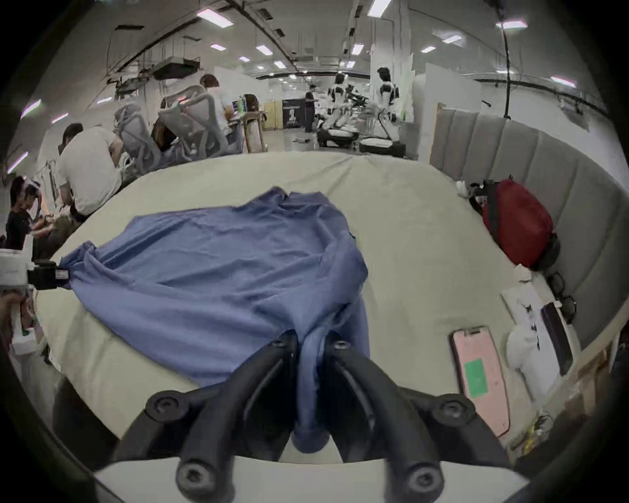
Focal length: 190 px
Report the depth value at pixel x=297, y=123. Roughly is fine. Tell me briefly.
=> Maybe 596 cm.
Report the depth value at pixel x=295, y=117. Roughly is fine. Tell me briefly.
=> Maybe 582 cm.
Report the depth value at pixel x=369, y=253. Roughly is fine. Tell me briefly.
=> Maybe 30 cm.
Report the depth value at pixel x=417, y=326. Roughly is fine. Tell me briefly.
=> Maybe 20 cm.
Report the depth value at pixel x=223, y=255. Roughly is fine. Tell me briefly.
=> Maybe 25 cm.
